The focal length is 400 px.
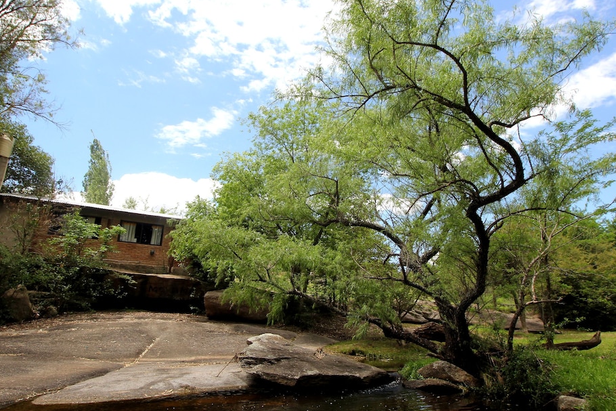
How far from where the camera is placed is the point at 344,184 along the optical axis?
9268 millimetres

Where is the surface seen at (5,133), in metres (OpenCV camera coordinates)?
(-13.69, -3.25, 17.62)

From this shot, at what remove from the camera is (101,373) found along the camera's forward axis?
297 inches

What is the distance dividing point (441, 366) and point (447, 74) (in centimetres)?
583

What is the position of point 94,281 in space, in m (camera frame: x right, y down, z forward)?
(-8.63, 3.07, 15.57)

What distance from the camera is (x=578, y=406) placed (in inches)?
227

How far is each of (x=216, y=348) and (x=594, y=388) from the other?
27.1 feet

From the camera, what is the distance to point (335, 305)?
9663mm

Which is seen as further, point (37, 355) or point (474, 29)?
point (37, 355)

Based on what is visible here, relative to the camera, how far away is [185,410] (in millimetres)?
5783

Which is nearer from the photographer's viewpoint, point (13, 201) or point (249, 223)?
point (249, 223)

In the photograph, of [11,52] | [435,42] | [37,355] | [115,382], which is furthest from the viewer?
[11,52]

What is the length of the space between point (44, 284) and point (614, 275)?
20743 mm

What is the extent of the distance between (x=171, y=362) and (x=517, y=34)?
913 centimetres

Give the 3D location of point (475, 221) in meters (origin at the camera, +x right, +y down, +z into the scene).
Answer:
(2.61, 0.26, 6.33)

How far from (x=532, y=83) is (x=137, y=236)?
63.1ft

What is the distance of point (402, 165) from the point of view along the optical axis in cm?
769

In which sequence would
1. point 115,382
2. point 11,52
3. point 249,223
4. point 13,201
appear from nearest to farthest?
point 115,382, point 249,223, point 11,52, point 13,201

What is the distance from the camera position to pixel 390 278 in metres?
7.40

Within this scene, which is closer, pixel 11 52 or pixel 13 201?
pixel 11 52

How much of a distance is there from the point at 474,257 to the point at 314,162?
4.37 meters

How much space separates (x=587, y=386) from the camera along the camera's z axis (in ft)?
20.8

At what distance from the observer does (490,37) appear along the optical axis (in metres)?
5.76
